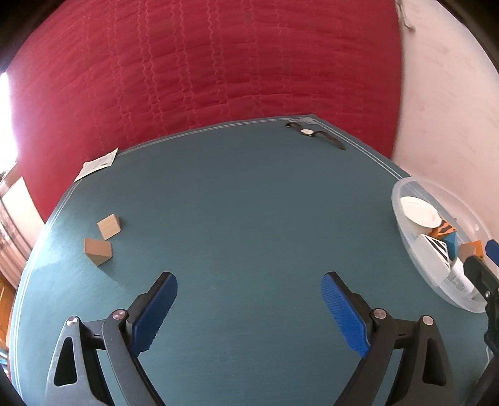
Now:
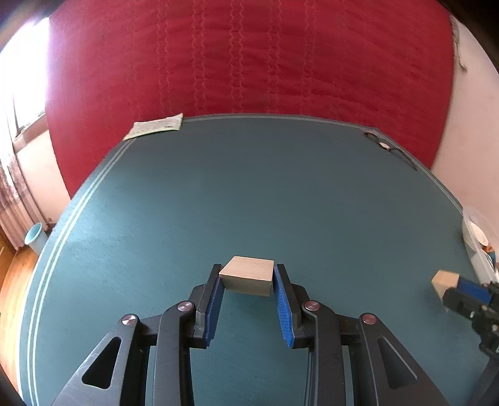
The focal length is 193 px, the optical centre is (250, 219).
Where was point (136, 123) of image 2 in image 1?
[84, 164]
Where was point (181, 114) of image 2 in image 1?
[117, 148]
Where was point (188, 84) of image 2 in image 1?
[117, 120]
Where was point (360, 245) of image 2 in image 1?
[197, 253]
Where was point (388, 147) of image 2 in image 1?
[311, 132]
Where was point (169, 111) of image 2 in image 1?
[108, 147]
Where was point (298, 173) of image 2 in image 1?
[175, 190]
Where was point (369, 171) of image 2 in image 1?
[262, 167]
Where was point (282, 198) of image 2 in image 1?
[149, 218]
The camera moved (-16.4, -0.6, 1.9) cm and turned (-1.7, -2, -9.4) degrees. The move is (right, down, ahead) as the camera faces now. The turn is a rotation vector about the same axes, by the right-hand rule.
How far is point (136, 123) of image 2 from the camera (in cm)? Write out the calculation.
Same point in image 1: (84, 164)
Lens distortion: too large to triangulate
Depth by eye ≈ 42.4 cm
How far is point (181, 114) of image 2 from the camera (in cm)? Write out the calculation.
Same point in image 1: (117, 148)
Lens distortion: too large to triangulate
Depth by eye ≈ 44.2 cm
